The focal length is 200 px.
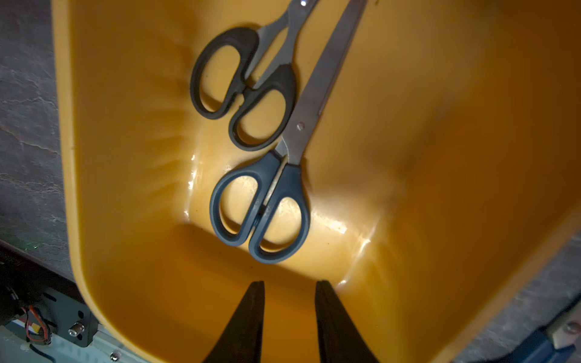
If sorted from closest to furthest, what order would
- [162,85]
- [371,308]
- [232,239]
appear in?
[162,85]
[371,308]
[232,239]

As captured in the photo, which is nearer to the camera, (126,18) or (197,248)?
(126,18)

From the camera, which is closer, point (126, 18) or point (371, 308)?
point (126, 18)

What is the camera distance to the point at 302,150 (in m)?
0.122

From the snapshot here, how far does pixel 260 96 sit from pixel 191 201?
0.087 m

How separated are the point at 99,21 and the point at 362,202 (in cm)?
14.4

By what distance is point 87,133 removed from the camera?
7.9 centimetres

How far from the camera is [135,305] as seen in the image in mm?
116

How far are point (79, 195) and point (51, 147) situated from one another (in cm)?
13.1

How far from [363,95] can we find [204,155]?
105 millimetres

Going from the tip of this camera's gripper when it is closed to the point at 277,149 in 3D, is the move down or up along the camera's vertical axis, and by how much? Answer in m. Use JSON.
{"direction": "up", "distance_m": 0.068}

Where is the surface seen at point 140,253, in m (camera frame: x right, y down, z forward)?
(-0.089, 0.042, 0.124)

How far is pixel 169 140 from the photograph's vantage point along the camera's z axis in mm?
119

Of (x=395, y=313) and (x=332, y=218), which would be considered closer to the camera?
(x=395, y=313)

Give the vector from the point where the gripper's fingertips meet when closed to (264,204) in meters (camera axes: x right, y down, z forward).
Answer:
(-0.016, -0.035, 0.042)

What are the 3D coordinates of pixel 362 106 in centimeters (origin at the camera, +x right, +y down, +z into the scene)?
(4.3, -3.8, 11.5)

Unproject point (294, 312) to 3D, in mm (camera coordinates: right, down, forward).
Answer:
(5, 91, 149)

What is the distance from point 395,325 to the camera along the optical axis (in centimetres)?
10.2

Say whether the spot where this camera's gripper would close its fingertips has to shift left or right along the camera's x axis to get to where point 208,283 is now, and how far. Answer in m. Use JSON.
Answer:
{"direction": "left", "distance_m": 0.058}

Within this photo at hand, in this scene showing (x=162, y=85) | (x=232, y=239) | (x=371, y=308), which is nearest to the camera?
(x=162, y=85)

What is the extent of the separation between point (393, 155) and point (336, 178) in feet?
0.116

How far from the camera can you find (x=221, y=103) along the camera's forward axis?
12.4cm

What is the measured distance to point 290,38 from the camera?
0.351 ft

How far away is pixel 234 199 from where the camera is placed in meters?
0.145

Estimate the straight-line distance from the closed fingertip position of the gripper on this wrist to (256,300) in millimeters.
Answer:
19

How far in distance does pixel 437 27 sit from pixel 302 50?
66 millimetres

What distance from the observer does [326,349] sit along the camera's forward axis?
69mm
